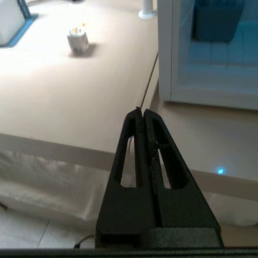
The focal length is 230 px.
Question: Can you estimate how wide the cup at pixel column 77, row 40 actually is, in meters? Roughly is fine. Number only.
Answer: 0.05

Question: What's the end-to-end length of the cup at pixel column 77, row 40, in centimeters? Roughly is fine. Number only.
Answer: 7

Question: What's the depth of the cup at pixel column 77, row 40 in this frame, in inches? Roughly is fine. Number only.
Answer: 23

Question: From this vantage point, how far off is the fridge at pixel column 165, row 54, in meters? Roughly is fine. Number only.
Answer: 0.37

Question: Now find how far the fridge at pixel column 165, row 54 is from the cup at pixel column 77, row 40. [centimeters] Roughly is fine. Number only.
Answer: 30

